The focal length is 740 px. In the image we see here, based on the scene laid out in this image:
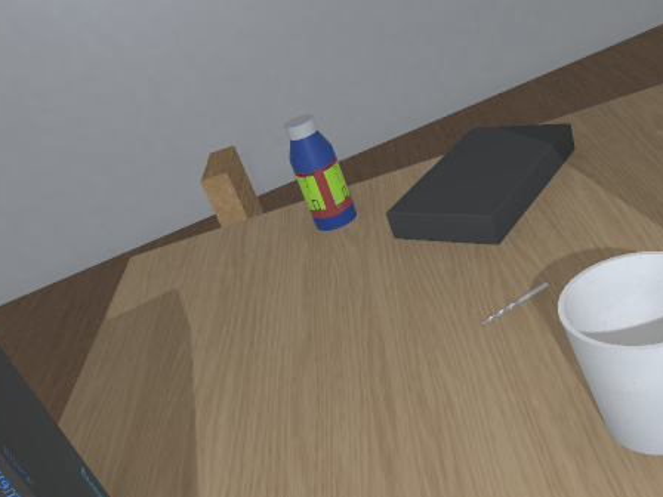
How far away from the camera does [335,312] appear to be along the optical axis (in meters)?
0.62

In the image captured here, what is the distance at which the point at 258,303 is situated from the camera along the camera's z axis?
68.0 cm

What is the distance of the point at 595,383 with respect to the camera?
37.8cm

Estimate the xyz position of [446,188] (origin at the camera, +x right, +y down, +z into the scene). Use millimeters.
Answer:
(106, -56, 684)

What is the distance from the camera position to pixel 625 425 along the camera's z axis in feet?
1.25

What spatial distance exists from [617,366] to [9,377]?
0.908ft

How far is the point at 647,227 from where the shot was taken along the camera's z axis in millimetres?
572

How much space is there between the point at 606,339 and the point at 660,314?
1.32 inches

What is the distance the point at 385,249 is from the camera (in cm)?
68.7

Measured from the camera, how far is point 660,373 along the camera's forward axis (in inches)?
13.58

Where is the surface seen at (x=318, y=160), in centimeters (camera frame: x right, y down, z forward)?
(-1.2, -8.5, 72.5)

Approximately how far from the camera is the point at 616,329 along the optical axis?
1.370 feet

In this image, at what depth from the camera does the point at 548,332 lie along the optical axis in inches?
19.88

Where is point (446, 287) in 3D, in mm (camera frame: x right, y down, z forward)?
(93, 32, 597)
